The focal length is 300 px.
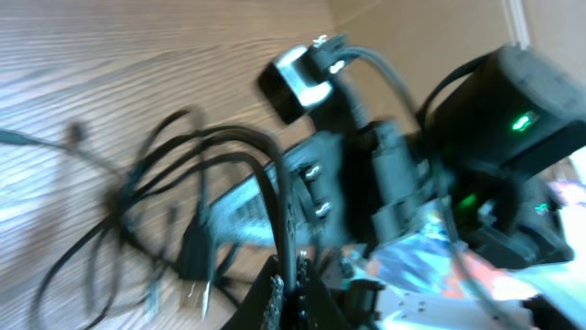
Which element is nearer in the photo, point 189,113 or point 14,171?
point 14,171

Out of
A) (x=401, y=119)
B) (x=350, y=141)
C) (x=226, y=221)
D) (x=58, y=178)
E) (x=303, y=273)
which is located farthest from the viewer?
(x=401, y=119)

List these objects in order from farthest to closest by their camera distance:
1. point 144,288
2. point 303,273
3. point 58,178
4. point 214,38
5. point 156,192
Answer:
point 214,38 > point 156,192 > point 144,288 > point 58,178 > point 303,273

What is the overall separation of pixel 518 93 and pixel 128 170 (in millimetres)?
396

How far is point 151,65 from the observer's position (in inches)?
16.56

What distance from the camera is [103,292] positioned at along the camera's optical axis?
0.332 m

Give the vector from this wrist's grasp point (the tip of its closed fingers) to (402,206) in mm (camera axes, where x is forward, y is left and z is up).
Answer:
(59, -57, 12)

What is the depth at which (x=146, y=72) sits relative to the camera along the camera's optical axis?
1.355ft

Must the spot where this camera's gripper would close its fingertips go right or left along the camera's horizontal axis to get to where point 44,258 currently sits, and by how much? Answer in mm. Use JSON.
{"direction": "left", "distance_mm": 251}

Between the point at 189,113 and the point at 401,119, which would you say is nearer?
the point at 189,113

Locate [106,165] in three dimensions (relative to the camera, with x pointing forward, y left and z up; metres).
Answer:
(0.355, 0.225, 0.000)

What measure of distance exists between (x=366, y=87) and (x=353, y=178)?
812 millimetres

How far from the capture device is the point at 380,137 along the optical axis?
0.506 feet

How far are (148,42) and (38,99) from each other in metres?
0.164

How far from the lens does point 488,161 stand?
7.08 inches

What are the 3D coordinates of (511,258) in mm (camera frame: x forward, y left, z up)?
(203, -149, -64)

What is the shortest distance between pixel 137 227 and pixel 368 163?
0.328 m

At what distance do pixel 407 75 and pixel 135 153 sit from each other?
0.742m

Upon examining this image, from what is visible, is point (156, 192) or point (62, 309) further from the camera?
point (156, 192)

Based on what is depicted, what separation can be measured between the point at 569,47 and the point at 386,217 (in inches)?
32.02

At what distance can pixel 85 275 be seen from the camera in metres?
0.322

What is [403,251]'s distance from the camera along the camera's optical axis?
43.60 inches

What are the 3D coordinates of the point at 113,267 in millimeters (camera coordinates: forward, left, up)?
(344, 211, -119)

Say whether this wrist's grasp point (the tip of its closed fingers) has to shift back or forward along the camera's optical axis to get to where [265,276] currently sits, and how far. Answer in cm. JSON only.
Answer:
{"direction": "back", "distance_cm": 1.9}

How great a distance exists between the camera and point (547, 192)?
0.224 meters

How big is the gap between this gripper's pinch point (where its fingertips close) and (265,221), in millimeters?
59

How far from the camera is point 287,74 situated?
0.173m
